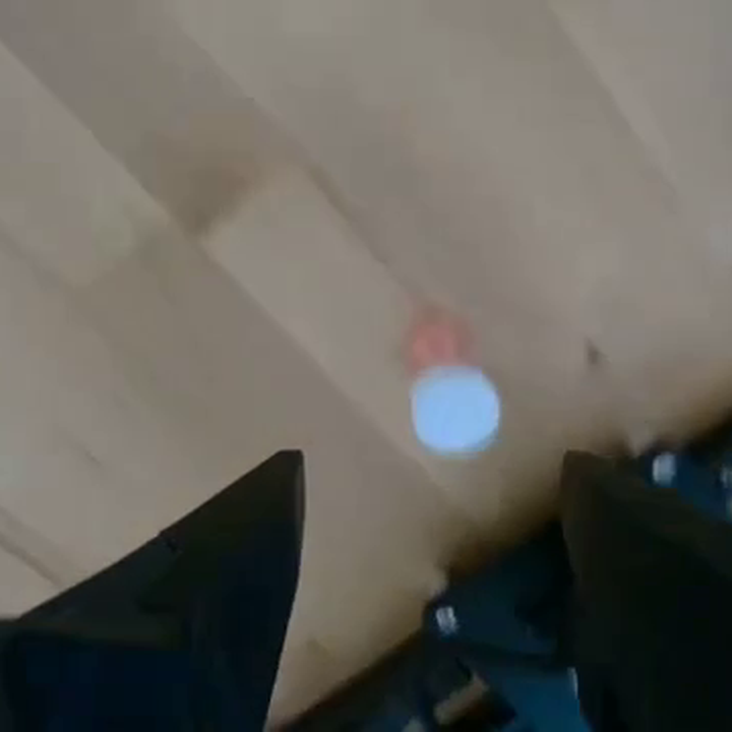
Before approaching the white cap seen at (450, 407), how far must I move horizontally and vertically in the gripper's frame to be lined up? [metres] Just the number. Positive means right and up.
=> (0.010, -0.025)
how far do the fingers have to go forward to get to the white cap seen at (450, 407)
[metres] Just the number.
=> 0.085
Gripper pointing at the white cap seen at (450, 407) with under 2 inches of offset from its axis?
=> yes
